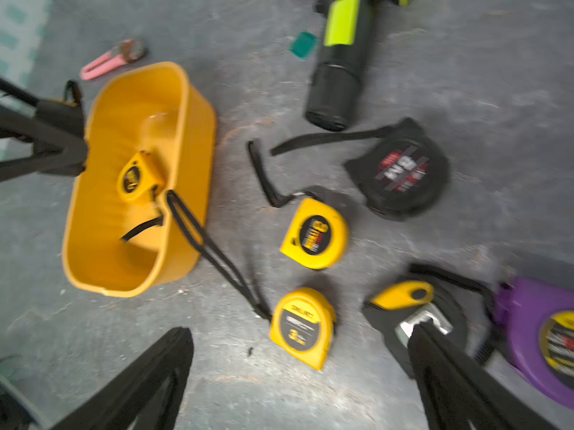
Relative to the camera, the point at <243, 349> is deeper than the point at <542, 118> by 8 cm.
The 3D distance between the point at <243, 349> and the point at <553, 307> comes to 26 cm.
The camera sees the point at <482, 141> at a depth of 20 cm.
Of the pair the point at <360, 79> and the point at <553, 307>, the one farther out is the point at <360, 79>.
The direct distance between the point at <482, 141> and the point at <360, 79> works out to 12 cm.
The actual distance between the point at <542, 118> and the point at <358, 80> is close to 16 cm.
